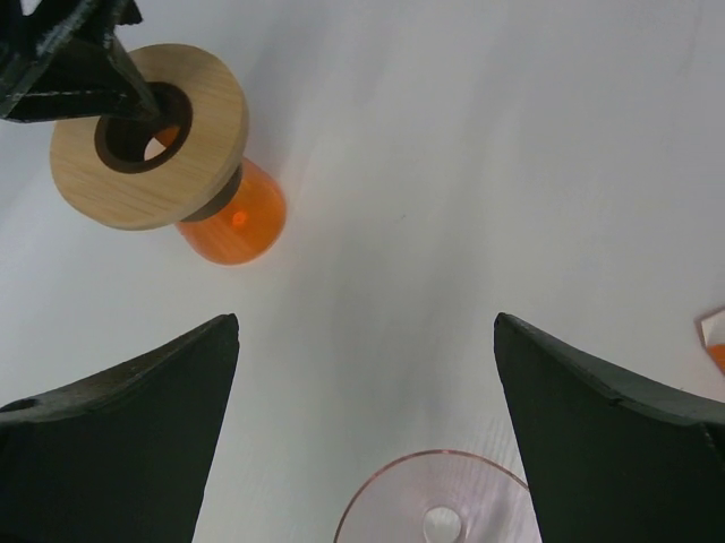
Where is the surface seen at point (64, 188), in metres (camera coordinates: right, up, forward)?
(-0.171, 0.049, 0.247)

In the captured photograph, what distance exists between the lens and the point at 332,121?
0.401 m

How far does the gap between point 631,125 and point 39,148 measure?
0.554 m

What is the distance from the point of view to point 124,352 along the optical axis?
363mm

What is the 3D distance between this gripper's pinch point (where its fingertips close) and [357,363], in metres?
0.191

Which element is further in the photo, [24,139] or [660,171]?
[24,139]

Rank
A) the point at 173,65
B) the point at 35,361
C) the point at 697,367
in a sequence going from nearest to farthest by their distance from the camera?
the point at 173,65 → the point at 697,367 → the point at 35,361

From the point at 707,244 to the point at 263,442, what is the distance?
0.359 metres

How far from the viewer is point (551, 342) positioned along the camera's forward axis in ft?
0.375

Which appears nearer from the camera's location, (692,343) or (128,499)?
(128,499)

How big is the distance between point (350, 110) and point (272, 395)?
0.841ft

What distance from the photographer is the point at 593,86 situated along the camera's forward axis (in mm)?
374

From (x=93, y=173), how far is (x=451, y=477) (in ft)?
0.951

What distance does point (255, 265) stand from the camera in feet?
1.213

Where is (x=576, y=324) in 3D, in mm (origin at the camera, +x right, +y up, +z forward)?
(151, -36, 320)

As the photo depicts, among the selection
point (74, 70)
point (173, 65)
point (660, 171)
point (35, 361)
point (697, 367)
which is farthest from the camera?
point (35, 361)

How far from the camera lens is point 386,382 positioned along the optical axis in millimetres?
327

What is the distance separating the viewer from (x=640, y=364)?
306mm

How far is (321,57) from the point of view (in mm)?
425

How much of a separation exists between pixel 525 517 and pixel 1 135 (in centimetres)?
59.4

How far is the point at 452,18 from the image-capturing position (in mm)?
416

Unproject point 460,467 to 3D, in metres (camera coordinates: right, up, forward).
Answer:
(0.062, -0.130, 0.296)

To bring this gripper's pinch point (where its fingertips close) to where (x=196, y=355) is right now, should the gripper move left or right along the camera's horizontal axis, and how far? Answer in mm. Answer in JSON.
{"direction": "left", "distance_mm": 43}

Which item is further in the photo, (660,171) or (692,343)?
(660,171)

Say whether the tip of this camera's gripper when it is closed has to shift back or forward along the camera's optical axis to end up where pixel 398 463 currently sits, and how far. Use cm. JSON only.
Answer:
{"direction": "forward", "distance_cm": 12.4}

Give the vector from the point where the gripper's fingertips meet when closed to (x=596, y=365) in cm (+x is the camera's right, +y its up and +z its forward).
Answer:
(5.1, -0.3, -5.3)

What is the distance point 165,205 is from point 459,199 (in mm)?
223
